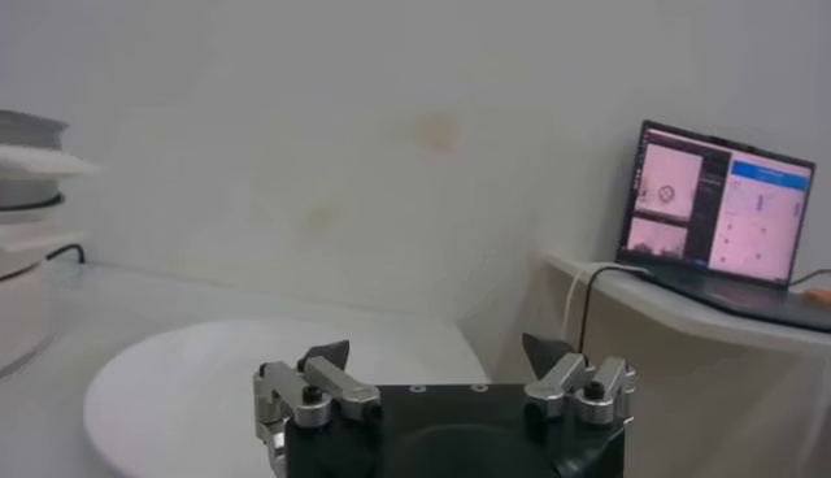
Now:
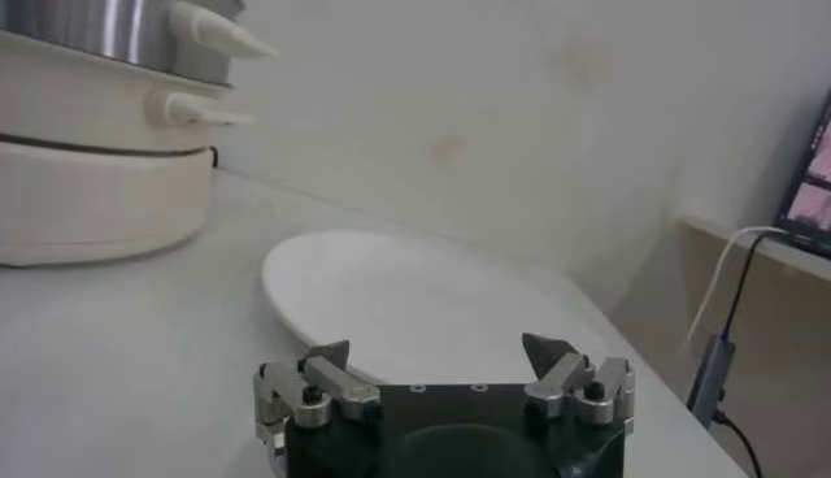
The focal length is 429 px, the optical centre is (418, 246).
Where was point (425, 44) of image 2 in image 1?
[288, 126]
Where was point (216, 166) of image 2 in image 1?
[83, 262]
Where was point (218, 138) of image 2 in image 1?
[85, 231]
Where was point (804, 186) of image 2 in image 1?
[635, 220]
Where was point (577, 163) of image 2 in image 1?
[445, 219]
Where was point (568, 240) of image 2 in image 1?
[448, 291]
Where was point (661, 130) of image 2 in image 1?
[514, 183]
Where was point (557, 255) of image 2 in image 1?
[441, 305]
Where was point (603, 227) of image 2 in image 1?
[478, 275]
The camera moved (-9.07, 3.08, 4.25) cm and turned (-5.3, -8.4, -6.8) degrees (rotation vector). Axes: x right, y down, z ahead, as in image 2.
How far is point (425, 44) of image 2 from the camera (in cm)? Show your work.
Same point in image 1: (288, 126)
Lens distortion: small
Corrected for the turn = (288, 126) rotated by (5.3, 8.4, 6.8) degrees = (368, 75)
Disparity in x = 368 - 425 = -57 px
Pixels from centre = 368 - 418 = -50 px
Depth = (focal length * move right - pixels from centre * move ahead) / disparity = (429 * (-9.07) - (-50) * 4.25) / (-57) = (-3891.03 - (-212.5)) / (-57) = -3678.53 / (-57) = 64.5 cm
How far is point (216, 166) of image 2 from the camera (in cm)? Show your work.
Same point in image 1: (83, 262)
Lens distortion: small
Corrected for the turn = (83, 262) rotated by (5.3, 8.4, 6.8) degrees = (176, 190)
Disparity in x = 176 - 216 = -40 px
Pixels from centre = 176 - 418 = -242 px
Depth = (focal length * move right - pixels from centre * move ahead) / disparity = (429 * (-9.07) - (-242) * 4.25) / (-40) = (-3891.03 - (-1028.5)) / (-40) = -2862.53 / (-40) = 71.6 cm
